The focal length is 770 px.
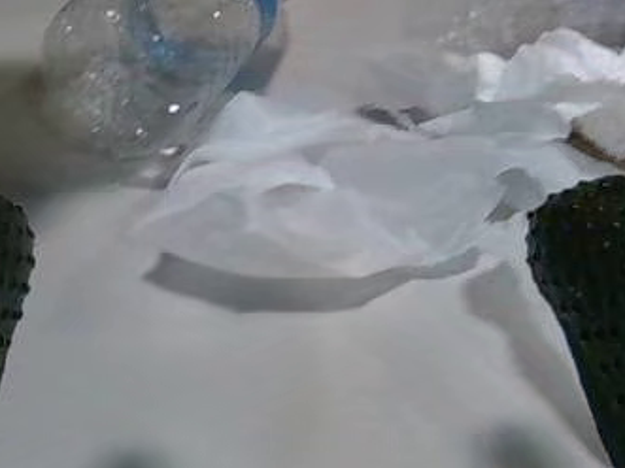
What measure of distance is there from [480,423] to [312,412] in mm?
35

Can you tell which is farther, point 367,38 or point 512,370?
point 367,38

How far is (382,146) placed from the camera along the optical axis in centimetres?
21.7

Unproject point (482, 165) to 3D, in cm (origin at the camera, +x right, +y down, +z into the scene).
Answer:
(4.4, -1.9, 20.7)

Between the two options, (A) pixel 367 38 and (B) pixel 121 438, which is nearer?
(B) pixel 121 438

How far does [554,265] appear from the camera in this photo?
0.102m

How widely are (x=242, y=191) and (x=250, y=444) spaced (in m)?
0.068

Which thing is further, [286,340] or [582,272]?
[286,340]

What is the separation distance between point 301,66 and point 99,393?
0.485ft

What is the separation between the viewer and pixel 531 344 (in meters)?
0.183

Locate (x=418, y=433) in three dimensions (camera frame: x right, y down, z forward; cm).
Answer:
(2.1, 4.0, 16.5)

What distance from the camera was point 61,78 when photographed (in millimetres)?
233

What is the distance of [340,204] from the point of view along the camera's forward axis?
201 mm

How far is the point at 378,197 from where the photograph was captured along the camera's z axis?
20.3cm

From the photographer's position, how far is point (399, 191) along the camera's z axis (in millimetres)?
204

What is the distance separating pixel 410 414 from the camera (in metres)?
0.168

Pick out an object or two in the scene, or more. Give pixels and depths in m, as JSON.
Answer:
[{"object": "bottle", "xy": [155, 50], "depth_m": 0.229}, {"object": "paper", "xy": [389, 182], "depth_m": 0.207}]

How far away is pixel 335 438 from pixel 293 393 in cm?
1.4
